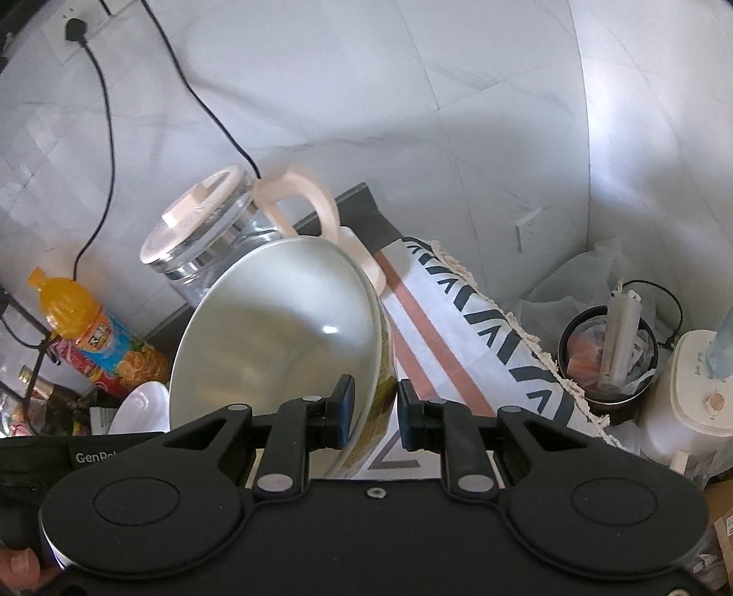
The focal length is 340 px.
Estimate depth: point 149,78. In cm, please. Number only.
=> 29.1
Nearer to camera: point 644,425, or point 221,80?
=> point 221,80
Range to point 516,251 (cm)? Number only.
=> 77.5
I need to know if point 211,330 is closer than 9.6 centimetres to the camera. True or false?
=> False.
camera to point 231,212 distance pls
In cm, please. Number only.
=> 30.2
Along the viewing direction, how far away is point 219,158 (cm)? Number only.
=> 40.6
